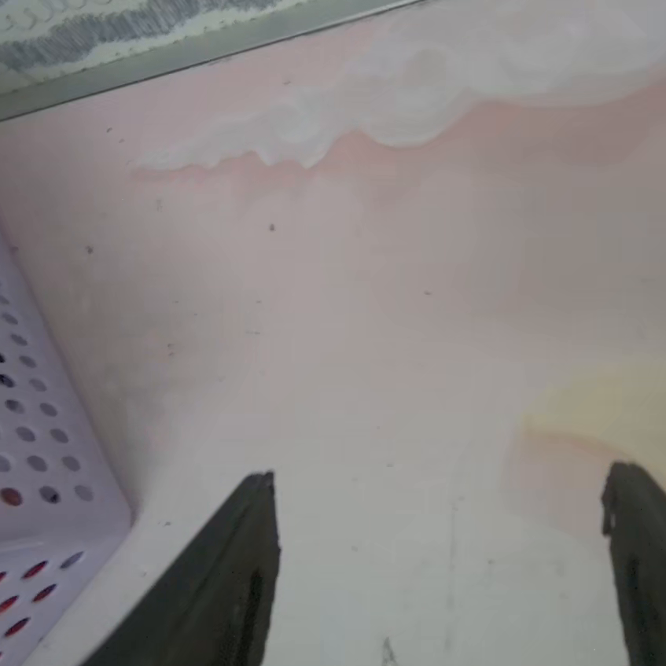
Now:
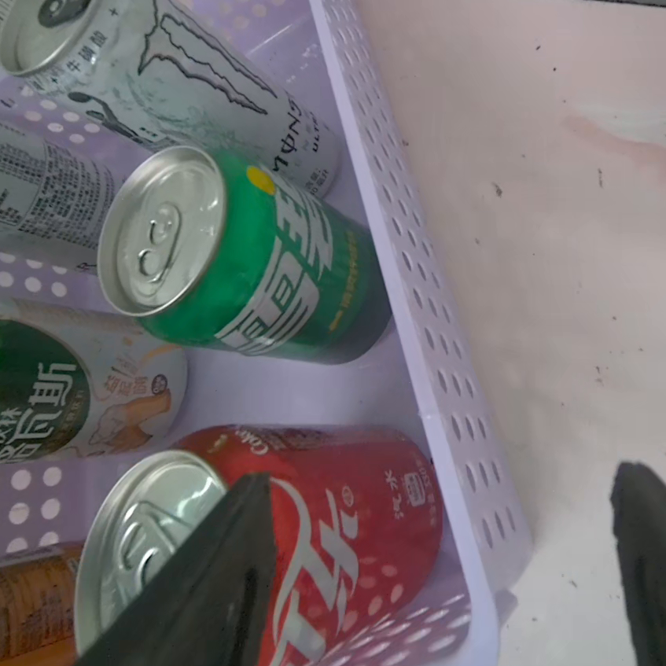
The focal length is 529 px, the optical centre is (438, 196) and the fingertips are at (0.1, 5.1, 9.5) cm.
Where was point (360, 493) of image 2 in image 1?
out of view
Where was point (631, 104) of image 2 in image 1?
[173, 143]
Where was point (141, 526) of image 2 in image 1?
out of view
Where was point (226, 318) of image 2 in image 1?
out of view
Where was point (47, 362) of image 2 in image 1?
out of view
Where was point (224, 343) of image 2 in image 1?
out of view
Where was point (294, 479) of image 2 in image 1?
out of view
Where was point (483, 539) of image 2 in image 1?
out of view
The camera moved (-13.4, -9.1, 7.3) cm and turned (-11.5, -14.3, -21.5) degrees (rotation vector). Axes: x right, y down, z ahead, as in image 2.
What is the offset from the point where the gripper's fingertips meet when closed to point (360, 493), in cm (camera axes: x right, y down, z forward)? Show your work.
Same point in image 1: out of view, so can't triangulate
Depth ≈ 16.8 cm
Right of the camera ≈ -2.5 cm
Down from the camera ≈ 8.8 cm
Offset = (right, down, depth) - fingertips = (-2.5, 8.8, 16.8) - (0.1, 5.1, 9.5) = (-2.6, 3.7, 7.3) cm
Would the fingertips close on that exact spot? no
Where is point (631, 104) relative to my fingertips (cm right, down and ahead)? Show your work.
Same point in image 1: (173, 143)
Lens distortion: small
With the camera's turn undone = (173, 143) rotated by (11.5, 14.3, 21.5) degrees = (365, -26)
Shift in x = 365 - 631 = -266 px
Pixels from centre = 365 - 438 = -73 px
Depth = (focal length × move right - pixels from centre × move ahead) / shift = (529 × (-13.4) - (-73) × 7.3) / (-266) = (-7088.6 - (-532.9)) / (-266) = -6555.7 / (-266) = 24.6 cm
Right of the camera ≈ 9.0 cm
Down from the camera ≈ -4.0 cm
Offset = (right, down, depth) - fingertips = (9.0, -4.0, 24.6) - (0.1, 5.1, 9.5) = (8.9, -9.1, 15.1) cm
Would the fingertips close on that exact spot? no
